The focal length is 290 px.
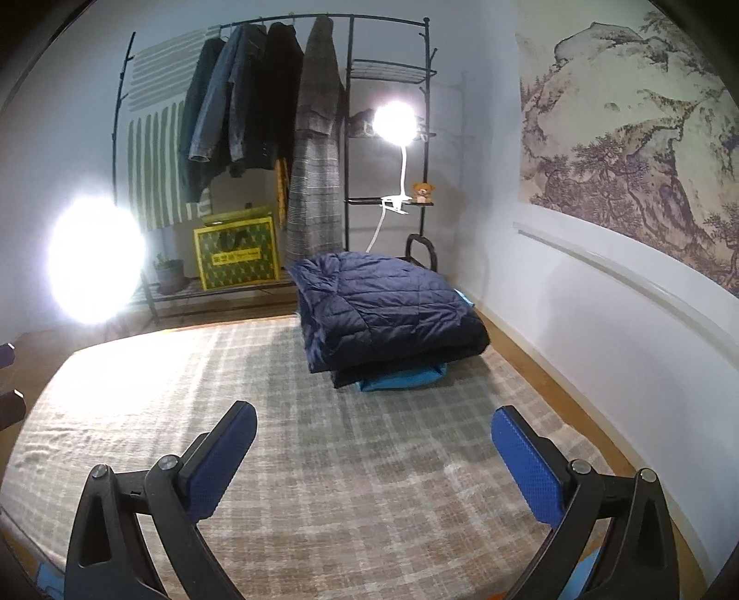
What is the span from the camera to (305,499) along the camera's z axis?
0.913 ft

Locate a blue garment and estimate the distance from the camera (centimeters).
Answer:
(402, 378), 44.8 centimeters

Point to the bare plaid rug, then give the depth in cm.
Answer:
(323, 484), 30.1 cm

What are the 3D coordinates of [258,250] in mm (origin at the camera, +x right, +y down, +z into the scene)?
(-443, -275, 1035)

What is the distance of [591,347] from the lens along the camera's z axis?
742 millimetres

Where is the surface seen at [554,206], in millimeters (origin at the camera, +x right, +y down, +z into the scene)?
(664, -414, 814)

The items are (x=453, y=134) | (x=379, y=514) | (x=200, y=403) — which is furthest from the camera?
(x=453, y=134)

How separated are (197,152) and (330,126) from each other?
16.84 inches

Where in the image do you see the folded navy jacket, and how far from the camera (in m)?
(388, 309), 0.442 m

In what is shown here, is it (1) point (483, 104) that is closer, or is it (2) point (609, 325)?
(2) point (609, 325)

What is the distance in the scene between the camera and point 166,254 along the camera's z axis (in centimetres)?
102.3

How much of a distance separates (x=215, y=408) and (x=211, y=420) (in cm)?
2.6

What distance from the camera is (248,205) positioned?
1.08 m

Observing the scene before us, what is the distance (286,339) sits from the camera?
57.3cm

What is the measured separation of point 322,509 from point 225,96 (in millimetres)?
1058

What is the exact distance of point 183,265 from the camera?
1074 millimetres

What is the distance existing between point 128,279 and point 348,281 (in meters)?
1.22

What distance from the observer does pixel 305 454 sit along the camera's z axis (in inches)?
13.29

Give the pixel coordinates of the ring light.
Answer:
(94, 263)

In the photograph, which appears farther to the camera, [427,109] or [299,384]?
[427,109]

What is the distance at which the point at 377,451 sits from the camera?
35.3 centimetres
